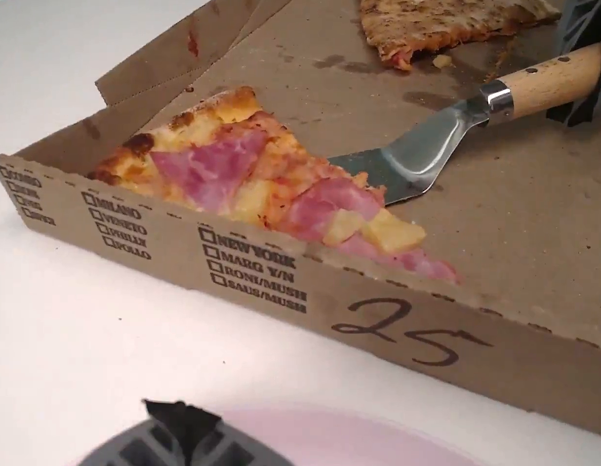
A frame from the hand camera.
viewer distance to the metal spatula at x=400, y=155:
25.5 cm
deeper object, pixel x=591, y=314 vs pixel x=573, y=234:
pixel x=573, y=234
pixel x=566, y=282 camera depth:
20.7 cm
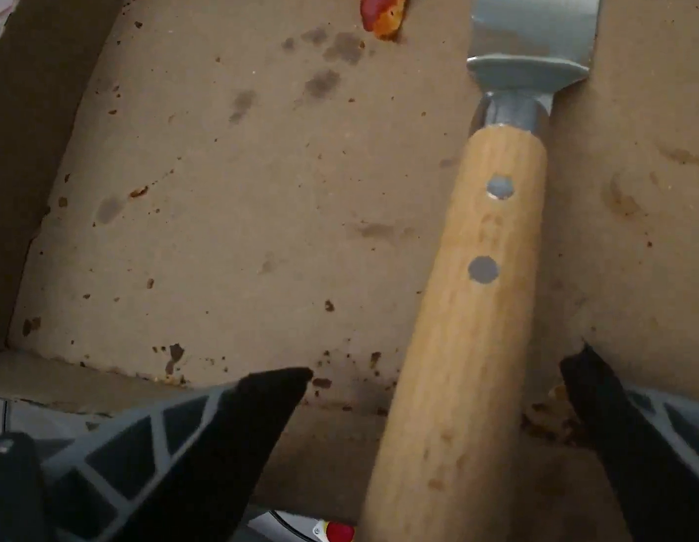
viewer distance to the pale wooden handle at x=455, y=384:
9.4 cm
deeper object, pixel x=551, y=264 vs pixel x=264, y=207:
pixel x=264, y=207
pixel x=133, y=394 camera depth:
14.8 cm
